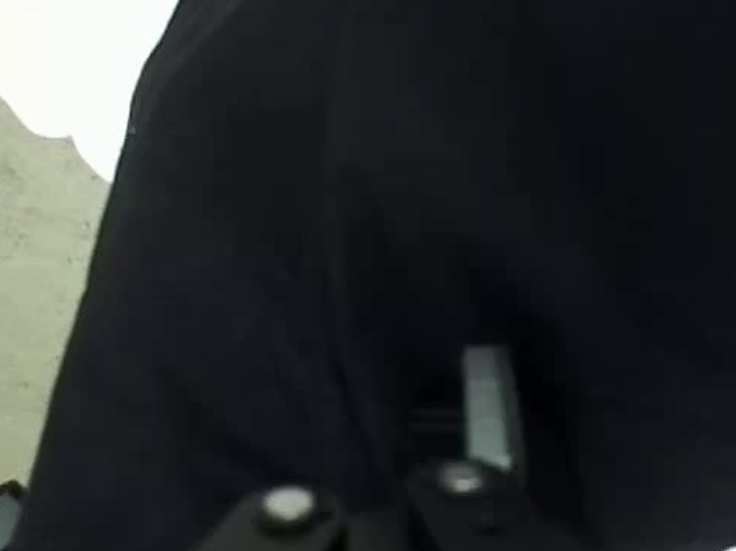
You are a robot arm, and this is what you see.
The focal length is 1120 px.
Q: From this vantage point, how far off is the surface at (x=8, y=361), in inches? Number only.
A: 57.8
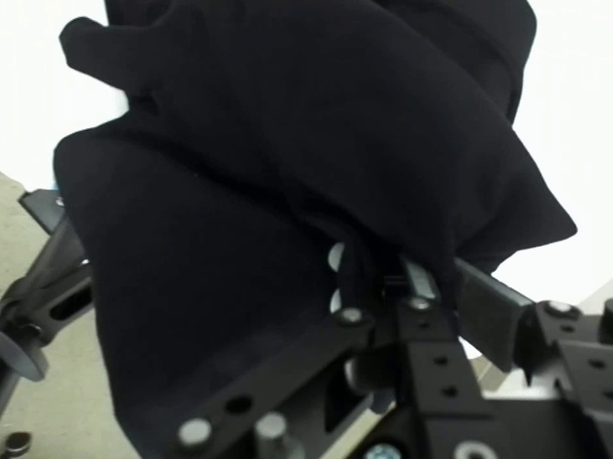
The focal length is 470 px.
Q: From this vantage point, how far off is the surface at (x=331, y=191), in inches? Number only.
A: 6.0
